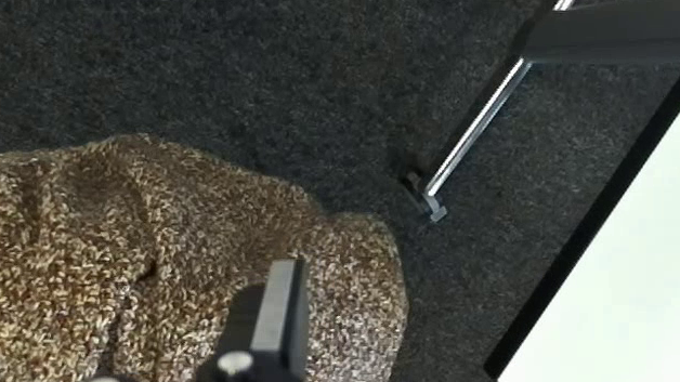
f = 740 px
Tell me the distance from the camera to point [31, 209]. 0.44 metres or so.
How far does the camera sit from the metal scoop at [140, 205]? This image doesn't seem to have a metal scoop in it.
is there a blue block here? Nope.
Depth of point [303, 182] from the viewer? 1.20 metres or so.
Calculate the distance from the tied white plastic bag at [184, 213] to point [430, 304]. I can't find the tied white plastic bag in this picture.
